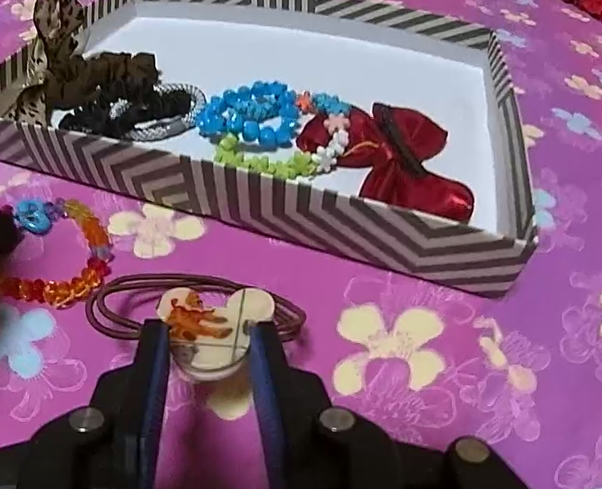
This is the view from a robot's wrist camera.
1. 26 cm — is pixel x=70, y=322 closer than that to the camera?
yes
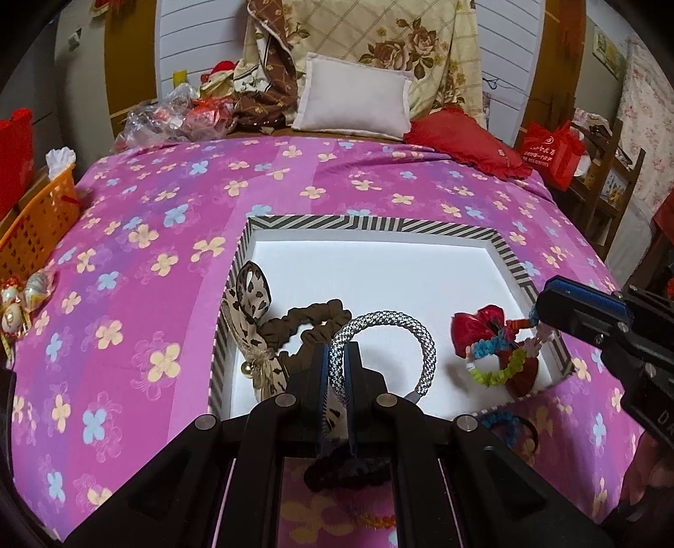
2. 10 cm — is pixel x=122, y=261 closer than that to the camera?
no
